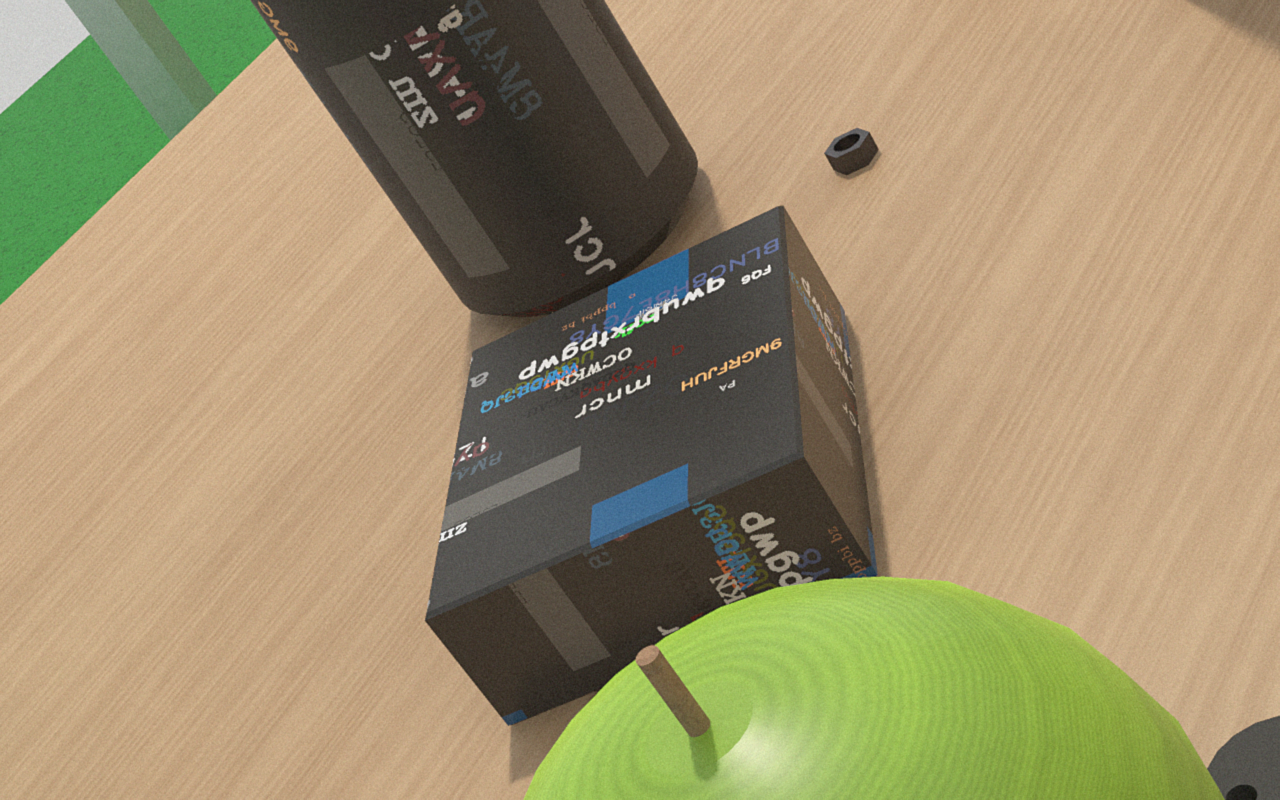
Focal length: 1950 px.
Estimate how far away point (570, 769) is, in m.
0.20
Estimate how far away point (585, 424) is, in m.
0.34
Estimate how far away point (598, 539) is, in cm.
31.3
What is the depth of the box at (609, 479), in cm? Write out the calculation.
True size ≈ 8.1 cm
Endpoints: (437, 550), (852, 380)
Size in pixels = √((852 - 437)² + (550 - 380)²) = 448 px
Depth = focal length · true size / size in pixels = 1950 · 8.1 / 448 = 35.3 cm
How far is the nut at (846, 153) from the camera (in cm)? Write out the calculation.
True size ≈ 1.1 cm
Endpoints: (829, 162), (873, 140)
Size in pixels = √((873 - 829)² + (162 - 140)²) = 49 px
Depth = focal length · true size / size in pixels = 1950 · 1.1 / 49 = 43.8 cm
